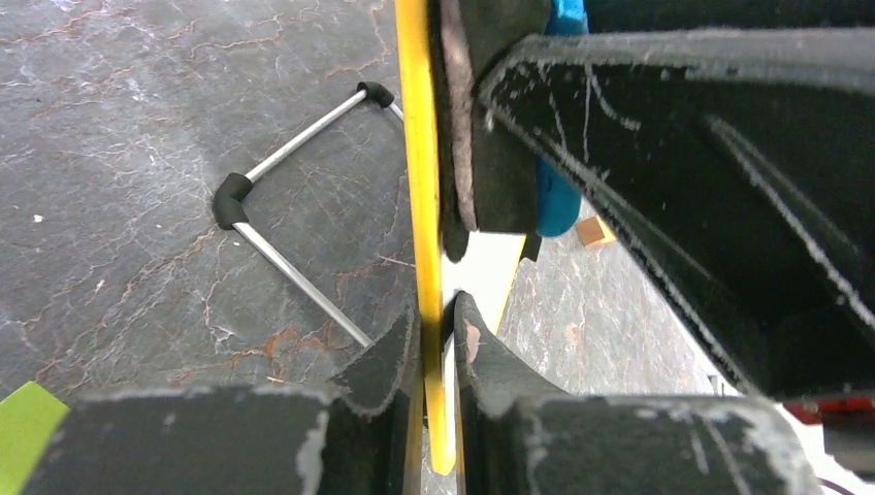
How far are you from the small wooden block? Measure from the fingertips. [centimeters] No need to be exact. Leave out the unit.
35

